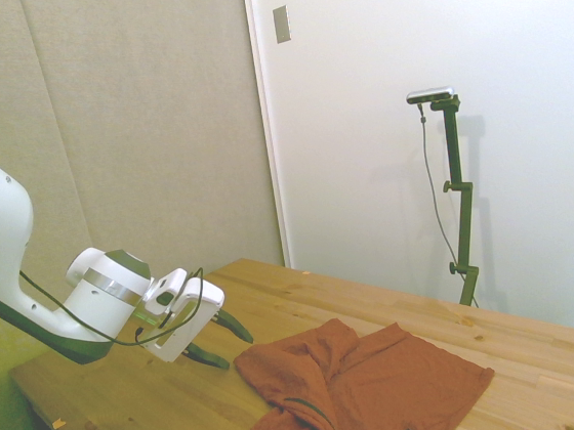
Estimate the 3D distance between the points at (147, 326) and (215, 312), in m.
0.123
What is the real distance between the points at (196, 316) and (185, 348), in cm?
9.4
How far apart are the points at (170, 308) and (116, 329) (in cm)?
11.3
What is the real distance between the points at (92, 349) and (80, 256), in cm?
17.4
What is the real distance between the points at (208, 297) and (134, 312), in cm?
13.1
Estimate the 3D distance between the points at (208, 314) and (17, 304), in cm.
30.8
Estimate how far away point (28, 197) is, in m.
0.506
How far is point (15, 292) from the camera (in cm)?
51.5
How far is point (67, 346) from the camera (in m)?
0.583
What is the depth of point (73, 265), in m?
0.690
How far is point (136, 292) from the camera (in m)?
0.649
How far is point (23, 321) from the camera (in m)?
0.533
